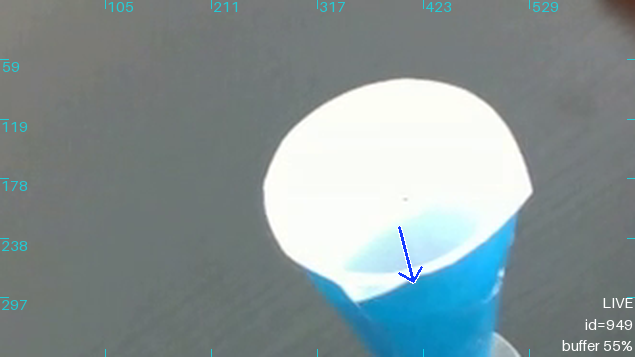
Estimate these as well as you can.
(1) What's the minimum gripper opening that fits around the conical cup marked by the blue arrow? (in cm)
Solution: 5.4
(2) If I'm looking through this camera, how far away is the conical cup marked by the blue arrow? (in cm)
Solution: 25.3
